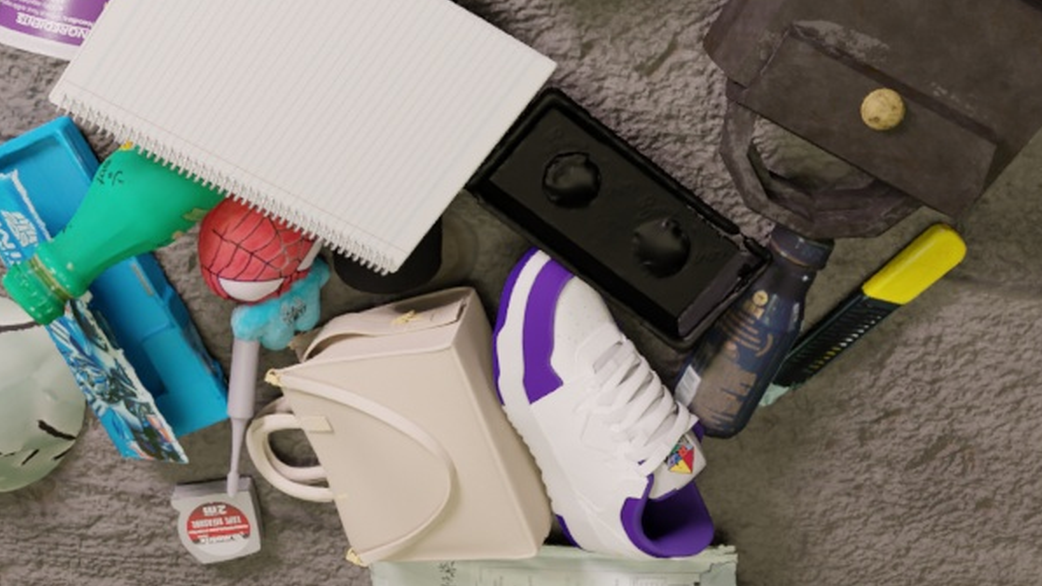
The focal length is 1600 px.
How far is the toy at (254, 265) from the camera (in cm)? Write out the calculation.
Edges: (264, 212), (264, 349)
Physical span ~ 9.1 cm
Span in the image = 349 - 212 = 137 px
Distance from the camera = focal length * physical span / span in the image = 1600 * 9.1 / 137 = 106.3 cm
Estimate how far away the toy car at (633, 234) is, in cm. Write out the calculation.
Edges: (506, 136), (725, 304)
Physical span ~ 18.0 cm
Span in the image = sqrt((725 - 506)**2 + (304 - 136)**2) = 276 px
Distance from the camera = focal length * physical span / span in the image = 1600 * 18.0 / 276 = 104.3 cm
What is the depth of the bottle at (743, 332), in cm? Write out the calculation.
Edges: (812, 238), (701, 431)
Physical span ~ 15.0 cm
Span in the image = sqrt((812 - 701)**2 + (431 - 238)**2) = 223 px
Distance from the camera = focal length * physical span / span in the image = 1600 * 15.0 / 223 = 107.6 cm
